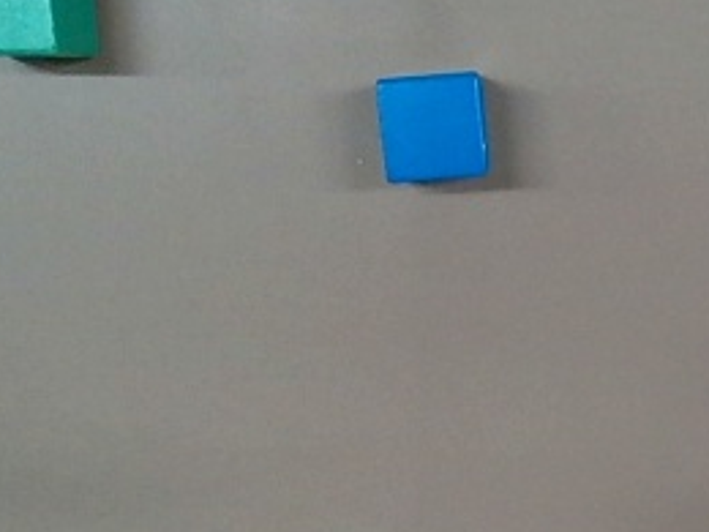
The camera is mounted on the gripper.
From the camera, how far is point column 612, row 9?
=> Its depth is about 54.6 cm.
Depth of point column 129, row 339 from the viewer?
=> About 61.8 cm from the camera.
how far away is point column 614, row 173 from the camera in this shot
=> Roughly 55.7 cm from the viewpoint.
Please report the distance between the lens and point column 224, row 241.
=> 60.0 cm.
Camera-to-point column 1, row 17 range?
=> It's roughly 54.7 cm from the lens.
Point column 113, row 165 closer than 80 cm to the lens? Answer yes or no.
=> yes
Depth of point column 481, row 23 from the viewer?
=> 55.9 cm or so.
